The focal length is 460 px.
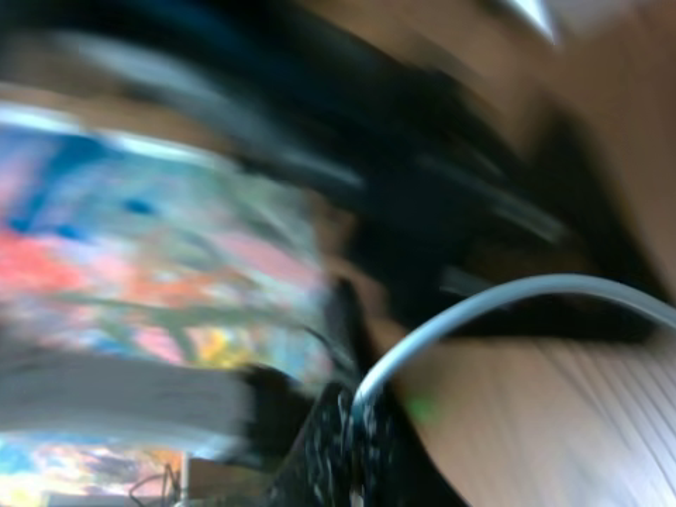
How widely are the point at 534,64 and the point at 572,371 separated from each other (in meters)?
0.249

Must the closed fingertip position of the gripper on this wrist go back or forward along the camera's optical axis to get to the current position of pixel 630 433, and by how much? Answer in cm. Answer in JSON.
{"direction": "forward", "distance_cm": 16.3}

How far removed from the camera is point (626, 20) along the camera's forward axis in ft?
0.998

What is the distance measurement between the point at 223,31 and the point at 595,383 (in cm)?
28.5

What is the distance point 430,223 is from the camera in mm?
140

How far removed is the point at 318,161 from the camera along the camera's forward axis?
5.96 inches

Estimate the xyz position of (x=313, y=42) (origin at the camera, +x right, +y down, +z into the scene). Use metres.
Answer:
(-0.008, -0.069, 0.149)

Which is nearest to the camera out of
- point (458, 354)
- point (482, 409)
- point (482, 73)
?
point (482, 409)

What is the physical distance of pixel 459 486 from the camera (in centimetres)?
37.4

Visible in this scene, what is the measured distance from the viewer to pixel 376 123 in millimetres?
148

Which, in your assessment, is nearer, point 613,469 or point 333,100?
point 333,100

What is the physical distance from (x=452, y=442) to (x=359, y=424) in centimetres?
35.8

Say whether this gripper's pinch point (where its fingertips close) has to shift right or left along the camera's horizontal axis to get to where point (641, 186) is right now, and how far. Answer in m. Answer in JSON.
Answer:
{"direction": "right", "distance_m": 0.186}

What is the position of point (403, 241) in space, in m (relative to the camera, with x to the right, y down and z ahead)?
(0.020, -0.004, 0.142)

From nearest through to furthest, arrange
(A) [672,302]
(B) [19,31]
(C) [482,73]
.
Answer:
(B) [19,31]
(A) [672,302]
(C) [482,73]

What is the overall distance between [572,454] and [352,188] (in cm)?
25.0

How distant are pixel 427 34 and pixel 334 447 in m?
0.580

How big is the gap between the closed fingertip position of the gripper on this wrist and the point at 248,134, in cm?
9.9

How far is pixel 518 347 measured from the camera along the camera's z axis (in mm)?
341

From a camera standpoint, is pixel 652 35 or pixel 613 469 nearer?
pixel 613 469

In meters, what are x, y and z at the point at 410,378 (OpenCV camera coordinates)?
(0.074, 0.126, 0.462)

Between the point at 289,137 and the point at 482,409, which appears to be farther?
the point at 482,409

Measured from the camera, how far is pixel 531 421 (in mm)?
321

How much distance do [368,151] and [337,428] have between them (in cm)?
9.9

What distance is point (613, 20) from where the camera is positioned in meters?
0.314

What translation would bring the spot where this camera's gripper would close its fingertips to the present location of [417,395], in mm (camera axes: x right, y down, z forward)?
(77, 105, 353)

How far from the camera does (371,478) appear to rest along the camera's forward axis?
5.9cm
